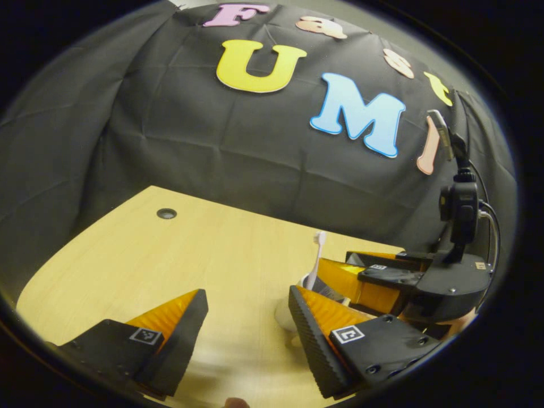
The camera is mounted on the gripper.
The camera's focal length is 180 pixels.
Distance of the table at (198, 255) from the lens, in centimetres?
~36.5 cm

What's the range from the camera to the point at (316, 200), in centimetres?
~70.6 cm

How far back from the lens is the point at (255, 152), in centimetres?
~62.7 cm

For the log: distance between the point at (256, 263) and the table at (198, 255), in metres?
~0.139 m

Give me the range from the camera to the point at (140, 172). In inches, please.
~24.5 in

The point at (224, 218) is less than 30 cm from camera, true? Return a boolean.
False

